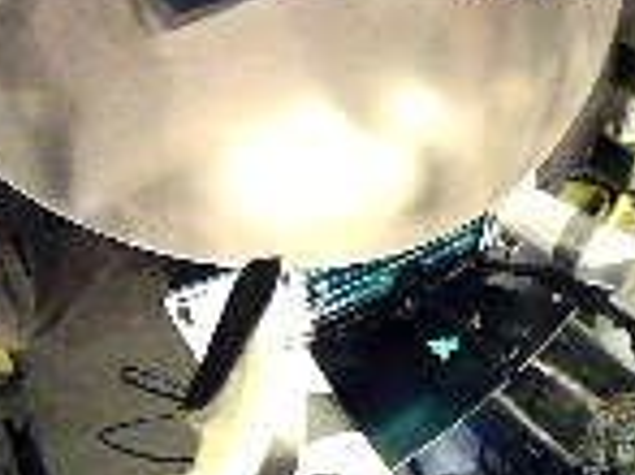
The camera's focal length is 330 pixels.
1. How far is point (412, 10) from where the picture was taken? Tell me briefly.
In camera coordinates, point (412, 10) has a depth of 18.8 centimetres.
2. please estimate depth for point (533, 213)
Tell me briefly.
From where the picture was taken, point (533, 213) is about 44.7 centimetres away.
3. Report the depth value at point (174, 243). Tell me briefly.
Measured from the camera, point (174, 243) is 21.0 centimetres away.
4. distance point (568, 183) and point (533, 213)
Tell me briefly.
Measured in 3D, the distance from point (568, 183) to point (533, 213) is 265.9 centimetres.
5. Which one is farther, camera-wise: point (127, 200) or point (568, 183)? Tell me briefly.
Of the two, point (127, 200) and point (568, 183), the farther is point (568, 183).
